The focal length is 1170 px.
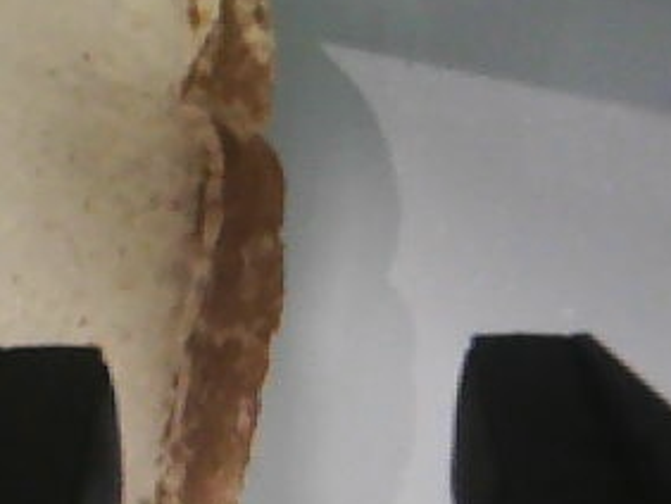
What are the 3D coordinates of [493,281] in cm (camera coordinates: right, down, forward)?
(2.7, 0.5, 20.2)

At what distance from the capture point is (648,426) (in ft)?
0.32

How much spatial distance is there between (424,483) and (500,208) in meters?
0.05

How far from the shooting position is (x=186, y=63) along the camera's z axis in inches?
6.68

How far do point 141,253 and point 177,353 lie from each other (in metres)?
0.02

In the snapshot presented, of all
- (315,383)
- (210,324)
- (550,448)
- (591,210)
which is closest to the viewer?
(550,448)

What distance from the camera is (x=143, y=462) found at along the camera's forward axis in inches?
6.96

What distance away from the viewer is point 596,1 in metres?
0.19

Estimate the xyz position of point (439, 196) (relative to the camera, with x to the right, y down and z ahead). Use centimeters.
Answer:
(1.8, -1.0, 20.5)

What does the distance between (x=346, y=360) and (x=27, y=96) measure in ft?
0.24

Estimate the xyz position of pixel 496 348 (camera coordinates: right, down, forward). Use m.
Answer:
(0.015, 0.009, 0.113)

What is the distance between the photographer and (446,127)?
0.20 metres

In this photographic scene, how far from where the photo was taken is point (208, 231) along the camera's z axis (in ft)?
0.56

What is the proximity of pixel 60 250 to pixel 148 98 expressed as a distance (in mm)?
32

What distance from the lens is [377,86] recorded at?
0.682 feet

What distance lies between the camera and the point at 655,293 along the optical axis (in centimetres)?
19.2

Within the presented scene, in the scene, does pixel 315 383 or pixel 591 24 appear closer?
pixel 591 24

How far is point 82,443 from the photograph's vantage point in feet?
0.33

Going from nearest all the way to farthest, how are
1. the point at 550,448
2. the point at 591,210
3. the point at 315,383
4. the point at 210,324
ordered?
the point at 550,448
the point at 210,324
the point at 591,210
the point at 315,383

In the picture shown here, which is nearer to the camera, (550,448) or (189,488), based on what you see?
(550,448)

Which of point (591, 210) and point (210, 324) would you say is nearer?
point (210, 324)

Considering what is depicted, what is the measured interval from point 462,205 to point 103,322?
0.06 m
